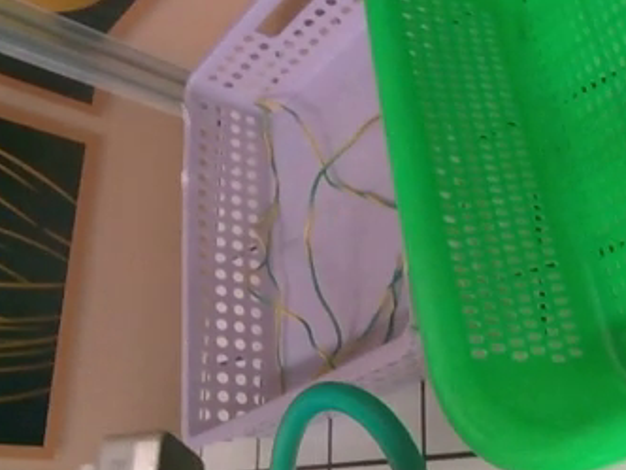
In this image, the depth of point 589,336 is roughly 36.0 centimeters.
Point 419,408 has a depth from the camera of 46.8 centimeters.
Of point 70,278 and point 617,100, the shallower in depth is point 617,100.
